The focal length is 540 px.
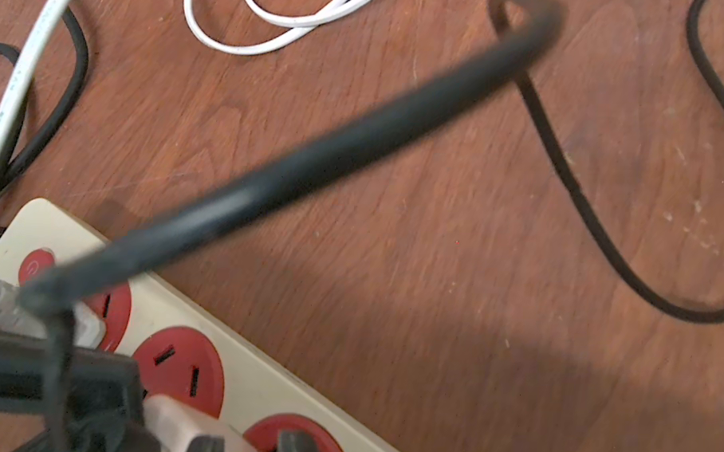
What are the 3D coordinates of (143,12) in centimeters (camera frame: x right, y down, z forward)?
(-12.4, -11.3, 27.6)

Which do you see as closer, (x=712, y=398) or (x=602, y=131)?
(x=712, y=398)

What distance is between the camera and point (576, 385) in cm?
16.2

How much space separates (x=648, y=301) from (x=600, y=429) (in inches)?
1.35

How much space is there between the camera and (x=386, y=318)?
7.05 inches

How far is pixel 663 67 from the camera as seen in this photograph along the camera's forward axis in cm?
19.1

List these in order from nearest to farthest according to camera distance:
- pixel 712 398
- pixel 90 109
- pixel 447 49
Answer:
pixel 712 398, pixel 447 49, pixel 90 109

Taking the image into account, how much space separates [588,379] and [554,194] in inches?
2.02

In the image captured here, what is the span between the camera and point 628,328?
0.539 feet

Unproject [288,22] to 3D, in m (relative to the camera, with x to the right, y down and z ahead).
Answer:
(-0.035, -0.087, 0.237)

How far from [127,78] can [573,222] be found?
0.211 metres

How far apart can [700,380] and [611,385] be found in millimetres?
19

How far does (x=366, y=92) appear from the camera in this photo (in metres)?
0.216

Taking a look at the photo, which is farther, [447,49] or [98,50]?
[98,50]

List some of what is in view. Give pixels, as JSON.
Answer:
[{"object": "black cord", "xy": [262, 190]}]

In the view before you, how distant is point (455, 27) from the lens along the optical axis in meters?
0.218

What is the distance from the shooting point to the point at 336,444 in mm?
136

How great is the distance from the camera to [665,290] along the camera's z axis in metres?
0.166
